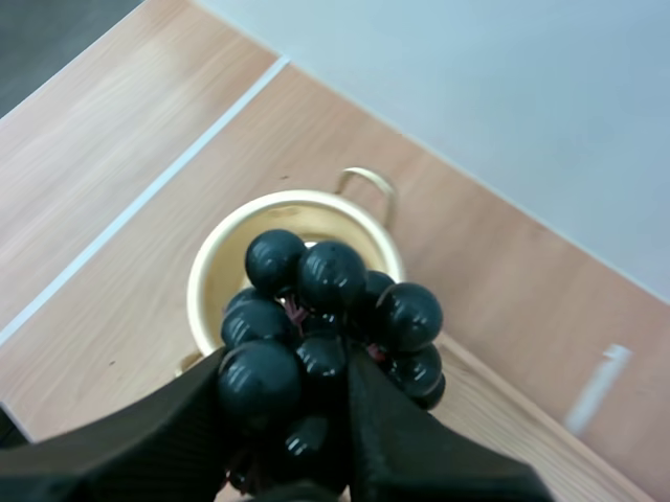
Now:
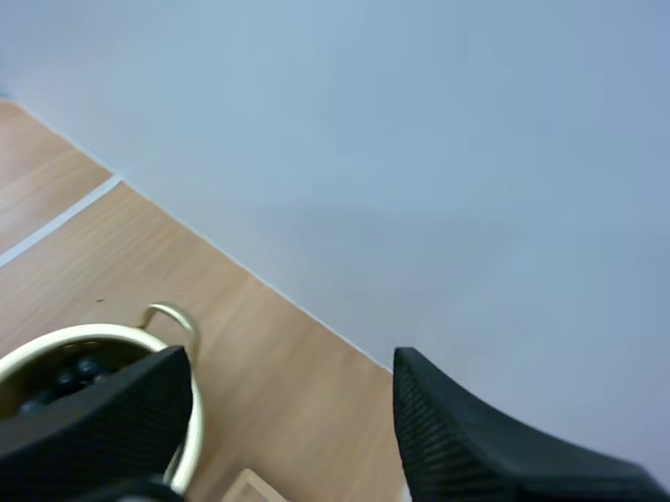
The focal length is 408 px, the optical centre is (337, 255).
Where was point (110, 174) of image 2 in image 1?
[277, 56]
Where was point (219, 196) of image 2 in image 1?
[404, 55]
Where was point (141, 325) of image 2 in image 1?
[337, 191]
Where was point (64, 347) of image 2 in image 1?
[271, 213]
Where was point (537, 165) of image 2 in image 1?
out of view
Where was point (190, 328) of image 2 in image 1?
[387, 189]
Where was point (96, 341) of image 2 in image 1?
[297, 207]
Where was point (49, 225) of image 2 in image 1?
[231, 110]
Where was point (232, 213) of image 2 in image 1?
[417, 75]
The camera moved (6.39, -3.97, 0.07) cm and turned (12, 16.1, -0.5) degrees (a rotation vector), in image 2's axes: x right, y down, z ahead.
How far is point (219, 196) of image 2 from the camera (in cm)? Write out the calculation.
In image 1: (404, 55)
Lens distortion: small
Without the rotation = (404, 55) rotated by (-12, -16.1, 0.5) degrees = (289, 154)
Disparity in x = 289 - 219 = 70 px
Pixels from centre = 289 - 337 = -48 px
Depth = (focal length × move right - pixels from centre × move ahead) / disparity = (408 × 6.39 - (-48) × 0.07) / 70 = (2607.12 - (-3.36)) / 70 = 2610.48 / 70 = 37.3 cm
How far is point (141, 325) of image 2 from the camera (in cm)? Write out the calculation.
In image 1: (337, 191)
Lens distortion: small
Without the rotation = (337, 191) rotated by (-12, -16.1, 0.5) degrees = (220, 276)
Disparity in x = 220 - 141 = 79 px
Pixels from centre = 220 - 337 = -117 px
Depth = (focal length × move right - pixels from centre × move ahead) / disparity = (408 × 6.39 - (-117) × 0.07) / 79 = (2607.12 - (-8.19)) / 79 = 2615.31 / 79 = 33.1 cm
